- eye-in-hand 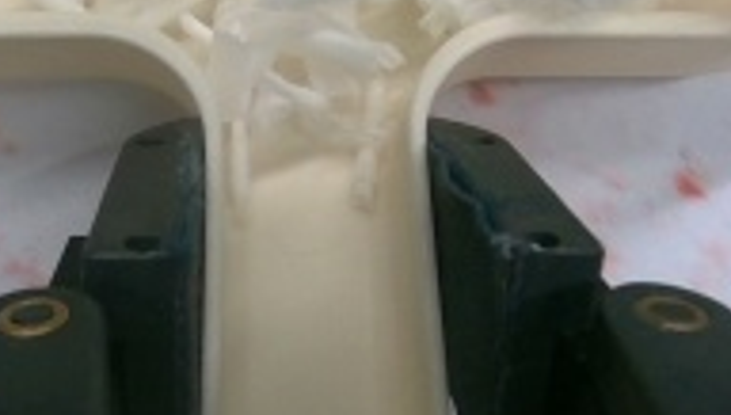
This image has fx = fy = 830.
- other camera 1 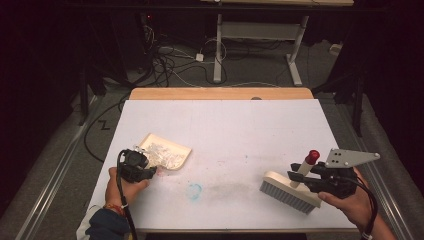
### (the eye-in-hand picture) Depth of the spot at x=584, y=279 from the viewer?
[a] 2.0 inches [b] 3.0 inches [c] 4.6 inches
b

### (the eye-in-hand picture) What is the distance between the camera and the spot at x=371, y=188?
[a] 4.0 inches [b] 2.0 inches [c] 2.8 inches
a

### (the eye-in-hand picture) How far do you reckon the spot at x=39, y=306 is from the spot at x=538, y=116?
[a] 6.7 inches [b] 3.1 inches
b

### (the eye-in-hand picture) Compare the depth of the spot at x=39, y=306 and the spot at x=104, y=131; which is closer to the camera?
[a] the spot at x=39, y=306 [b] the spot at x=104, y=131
a

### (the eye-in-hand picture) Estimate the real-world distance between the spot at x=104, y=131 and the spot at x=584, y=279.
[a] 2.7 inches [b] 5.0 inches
a

